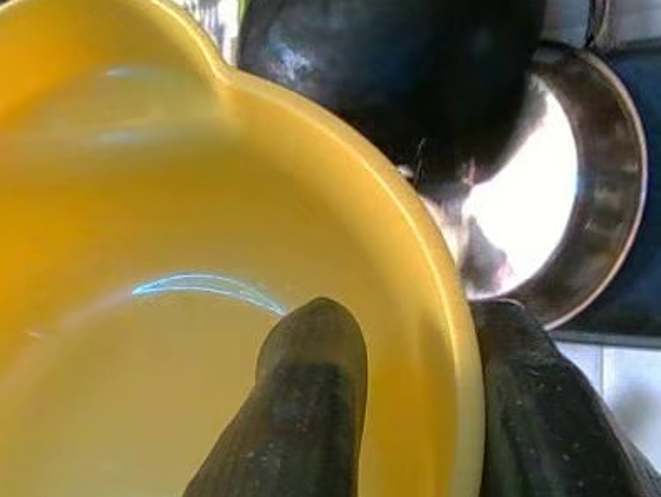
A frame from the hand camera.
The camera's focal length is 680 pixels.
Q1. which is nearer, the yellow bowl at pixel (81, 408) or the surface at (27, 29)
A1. surface at (27, 29)

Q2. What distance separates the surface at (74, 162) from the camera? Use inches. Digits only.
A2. 5.8

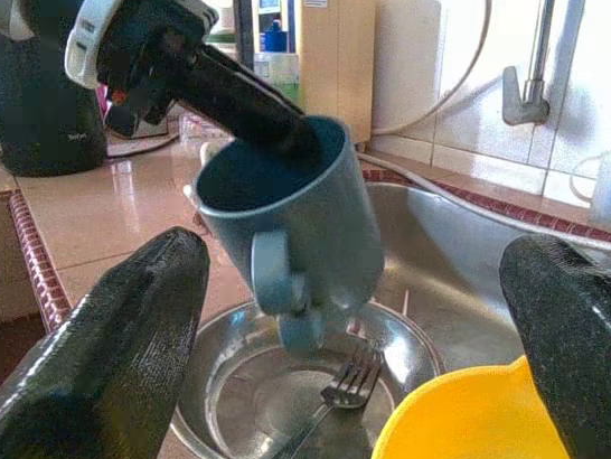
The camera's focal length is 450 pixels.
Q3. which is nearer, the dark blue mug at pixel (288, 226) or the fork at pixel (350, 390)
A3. dark blue mug

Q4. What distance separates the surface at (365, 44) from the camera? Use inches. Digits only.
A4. 27.3

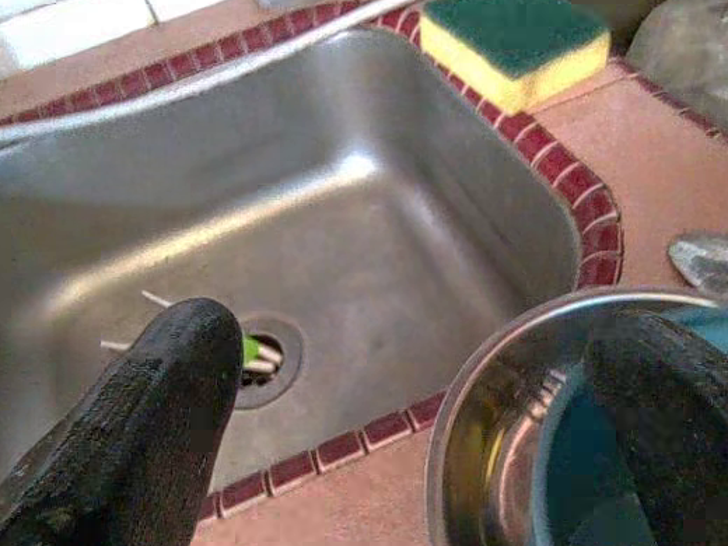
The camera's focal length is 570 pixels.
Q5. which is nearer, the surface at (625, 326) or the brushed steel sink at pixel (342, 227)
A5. surface at (625, 326)

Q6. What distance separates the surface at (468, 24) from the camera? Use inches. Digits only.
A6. 12.9

